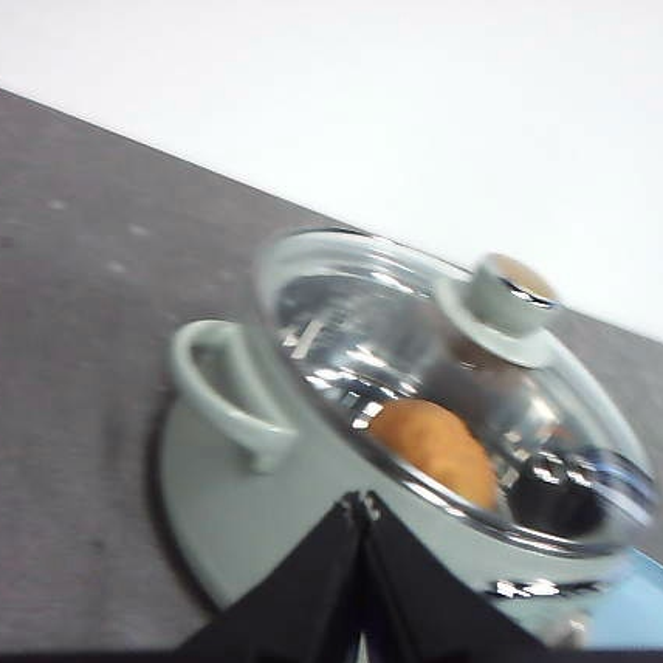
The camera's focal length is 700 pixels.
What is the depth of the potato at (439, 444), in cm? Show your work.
Actual size ≈ 7.0 cm
Opposite edges: (383, 410), (496, 478)
Apparent size = √((496 - 383)² + (478 - 410)²) = 132 px
Distance = focal length · actual size / apparent size = 700 · 7.0 / 132 = 37.1 cm
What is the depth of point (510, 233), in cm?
94.7
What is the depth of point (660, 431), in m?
0.827
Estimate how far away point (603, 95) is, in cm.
85.0
